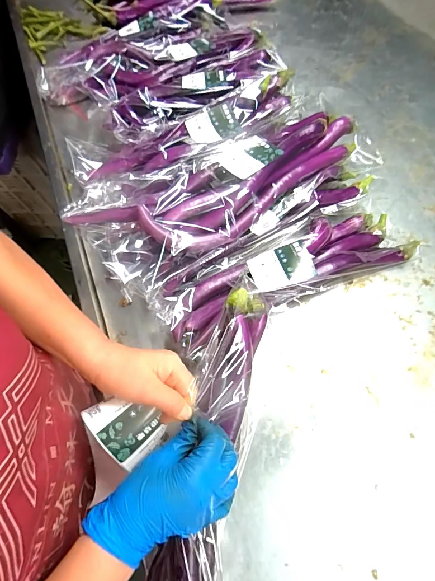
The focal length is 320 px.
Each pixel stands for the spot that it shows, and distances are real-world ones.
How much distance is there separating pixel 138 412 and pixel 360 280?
1.203ft

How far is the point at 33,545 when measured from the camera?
0.764 ft

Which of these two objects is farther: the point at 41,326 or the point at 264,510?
the point at 264,510

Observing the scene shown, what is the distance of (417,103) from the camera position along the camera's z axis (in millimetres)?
603

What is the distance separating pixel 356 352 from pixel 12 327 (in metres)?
0.408

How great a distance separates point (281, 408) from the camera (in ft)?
1.385

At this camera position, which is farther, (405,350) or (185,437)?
(405,350)

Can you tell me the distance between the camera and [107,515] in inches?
10.39

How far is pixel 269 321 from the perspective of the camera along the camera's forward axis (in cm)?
45.5

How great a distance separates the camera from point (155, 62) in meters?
0.618

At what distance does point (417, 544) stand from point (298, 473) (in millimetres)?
146

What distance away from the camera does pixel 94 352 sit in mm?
300

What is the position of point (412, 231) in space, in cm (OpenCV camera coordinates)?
(31.1, -9.4, 51.5)

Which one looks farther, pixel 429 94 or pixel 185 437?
pixel 429 94

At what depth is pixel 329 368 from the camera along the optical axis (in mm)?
438

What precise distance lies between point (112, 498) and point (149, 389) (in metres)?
0.094

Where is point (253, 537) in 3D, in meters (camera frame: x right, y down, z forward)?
(0.041, 0.283, 0.370)

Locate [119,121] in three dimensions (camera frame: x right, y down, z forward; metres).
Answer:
(-0.160, -0.276, 0.526)

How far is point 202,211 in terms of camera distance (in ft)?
1.399

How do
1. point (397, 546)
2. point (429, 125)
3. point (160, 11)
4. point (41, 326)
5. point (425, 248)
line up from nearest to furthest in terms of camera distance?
1. point (41, 326)
2. point (397, 546)
3. point (425, 248)
4. point (429, 125)
5. point (160, 11)

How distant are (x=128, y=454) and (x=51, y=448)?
7.0 cm

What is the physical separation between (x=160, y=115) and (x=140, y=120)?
3.4 cm

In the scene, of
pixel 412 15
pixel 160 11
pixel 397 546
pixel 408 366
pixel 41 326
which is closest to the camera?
pixel 41 326
